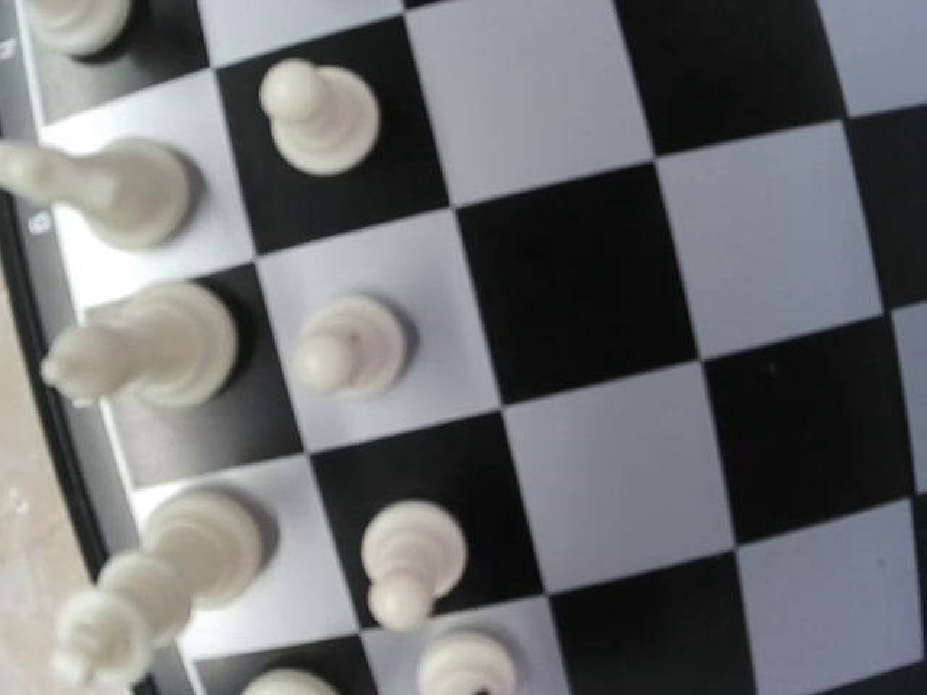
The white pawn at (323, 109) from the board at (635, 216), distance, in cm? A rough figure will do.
Approx. 5cm
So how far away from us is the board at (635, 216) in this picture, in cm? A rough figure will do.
Approx. 11cm
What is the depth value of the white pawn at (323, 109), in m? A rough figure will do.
Approx. 0.09m
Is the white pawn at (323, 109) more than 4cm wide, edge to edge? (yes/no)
No
